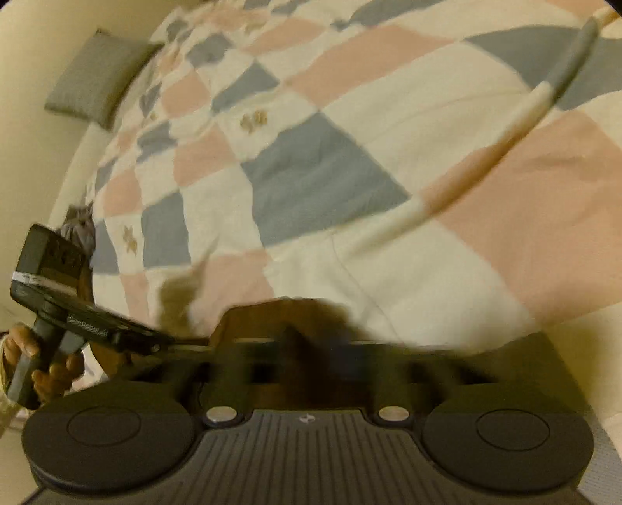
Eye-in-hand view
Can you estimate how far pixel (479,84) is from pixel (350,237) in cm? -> About 14.1 cm
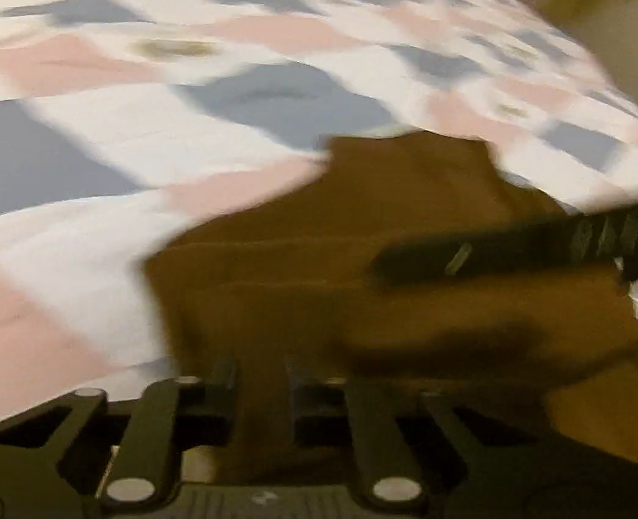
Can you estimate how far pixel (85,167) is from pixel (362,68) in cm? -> About 32.2 cm
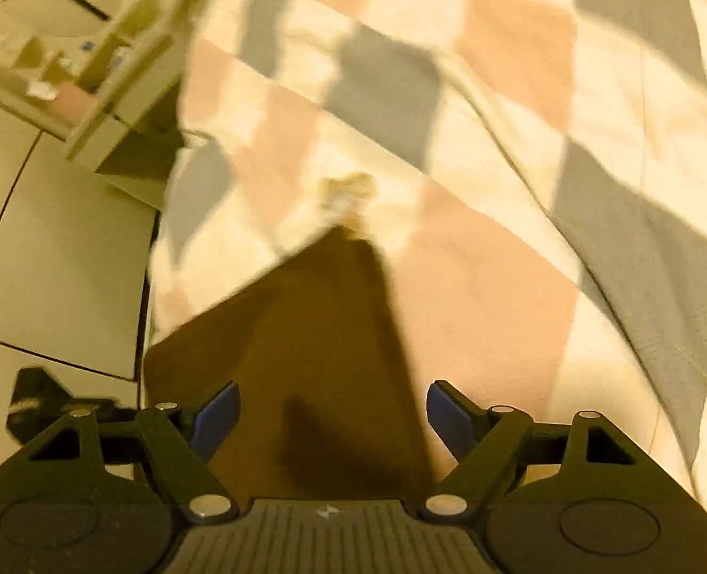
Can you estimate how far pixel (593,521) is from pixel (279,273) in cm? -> About 23.6 cm
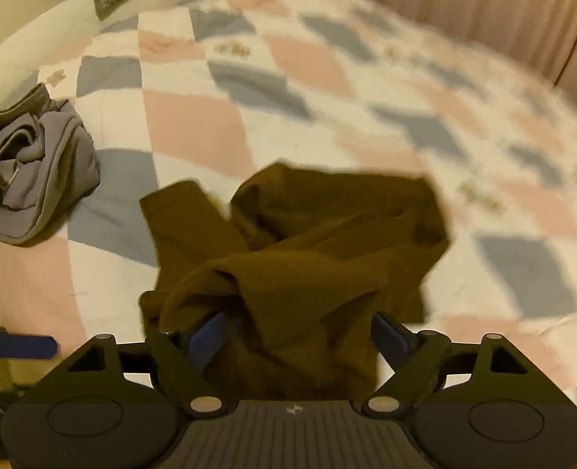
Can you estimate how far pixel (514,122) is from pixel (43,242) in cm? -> About 85.2 cm
